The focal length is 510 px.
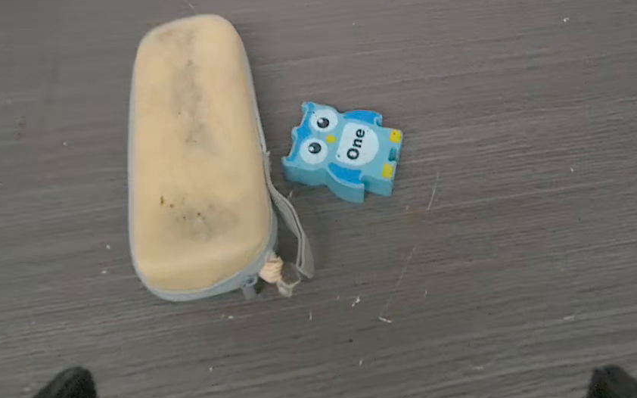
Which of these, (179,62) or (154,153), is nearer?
(154,153)

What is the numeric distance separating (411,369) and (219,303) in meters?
0.108

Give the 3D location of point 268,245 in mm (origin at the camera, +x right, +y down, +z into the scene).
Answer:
(-26, 20, 274)

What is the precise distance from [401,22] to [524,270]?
0.203m

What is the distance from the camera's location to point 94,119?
359mm

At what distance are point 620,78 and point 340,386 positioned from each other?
0.285 meters

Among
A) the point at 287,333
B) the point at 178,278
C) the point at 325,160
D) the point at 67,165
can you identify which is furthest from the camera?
the point at 67,165

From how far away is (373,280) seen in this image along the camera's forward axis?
30.0 cm

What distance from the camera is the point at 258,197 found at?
10.96 inches

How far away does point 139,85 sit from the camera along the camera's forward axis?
322 mm

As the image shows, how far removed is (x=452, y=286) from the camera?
297 mm

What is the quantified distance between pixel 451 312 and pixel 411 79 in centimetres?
15.9

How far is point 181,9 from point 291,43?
0.329 feet

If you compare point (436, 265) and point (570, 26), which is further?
point (570, 26)

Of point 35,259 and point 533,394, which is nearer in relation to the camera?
point 533,394

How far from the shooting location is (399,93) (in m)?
0.359

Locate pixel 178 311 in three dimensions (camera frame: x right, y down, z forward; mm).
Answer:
(-76, 54, 298)

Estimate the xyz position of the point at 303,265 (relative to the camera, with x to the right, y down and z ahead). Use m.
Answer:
(-0.007, 0.030, 0.277)

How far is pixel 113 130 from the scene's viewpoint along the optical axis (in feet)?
1.161

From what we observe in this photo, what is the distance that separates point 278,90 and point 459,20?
0.524ft

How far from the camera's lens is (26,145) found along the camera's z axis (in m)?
0.352

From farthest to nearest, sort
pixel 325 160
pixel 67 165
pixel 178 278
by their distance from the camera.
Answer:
pixel 67 165, pixel 325 160, pixel 178 278

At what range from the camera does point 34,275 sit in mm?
311
